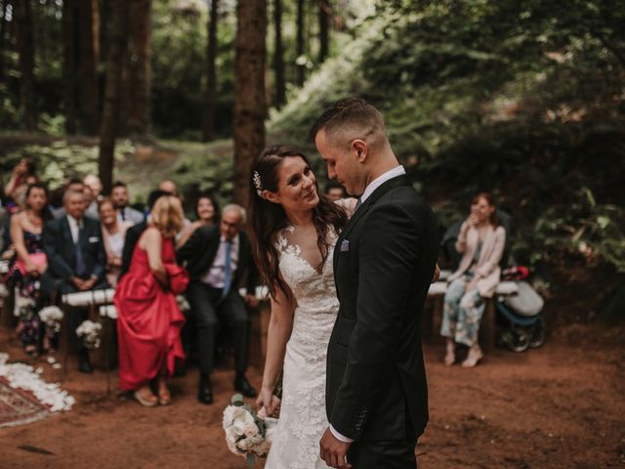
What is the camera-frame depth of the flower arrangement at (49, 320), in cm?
663.1
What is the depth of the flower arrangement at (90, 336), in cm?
631.6
